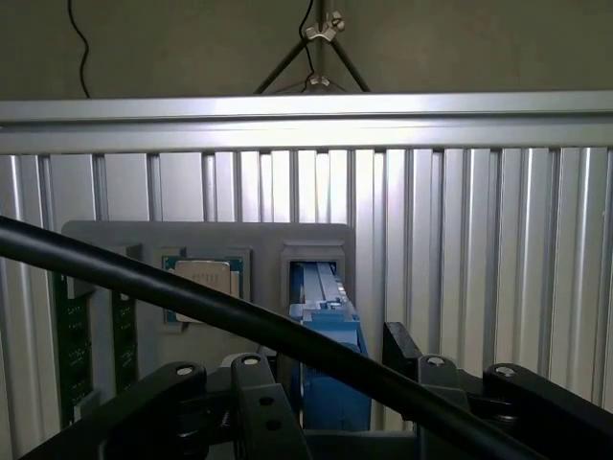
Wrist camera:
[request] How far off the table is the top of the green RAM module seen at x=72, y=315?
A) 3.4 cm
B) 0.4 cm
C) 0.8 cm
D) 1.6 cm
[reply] A)
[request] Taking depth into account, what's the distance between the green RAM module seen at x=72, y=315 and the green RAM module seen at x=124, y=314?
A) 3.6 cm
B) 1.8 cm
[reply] A)
